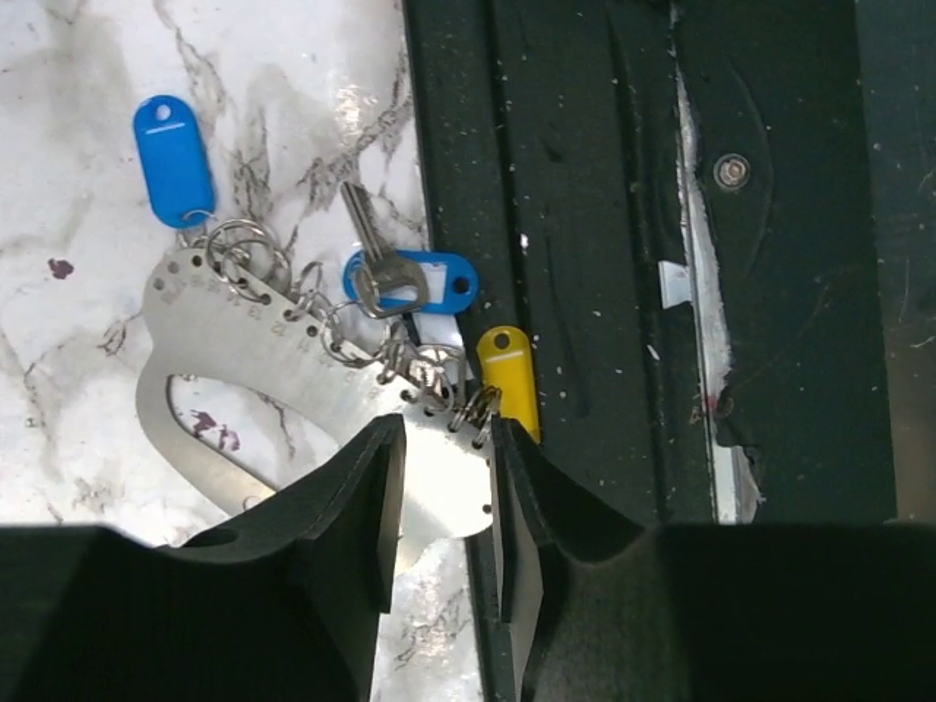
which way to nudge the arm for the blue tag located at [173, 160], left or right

Left for the blue tag located at [173, 160].

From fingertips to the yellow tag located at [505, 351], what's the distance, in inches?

It measures 2.7 inches.

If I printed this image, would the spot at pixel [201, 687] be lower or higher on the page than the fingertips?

The spot at pixel [201, 687] is lower in the image.

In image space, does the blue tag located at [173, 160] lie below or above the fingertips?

The blue tag located at [173, 160] appears above the fingertips in the photo.

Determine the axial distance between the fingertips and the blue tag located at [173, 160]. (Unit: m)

Roughly 0.105 meters.

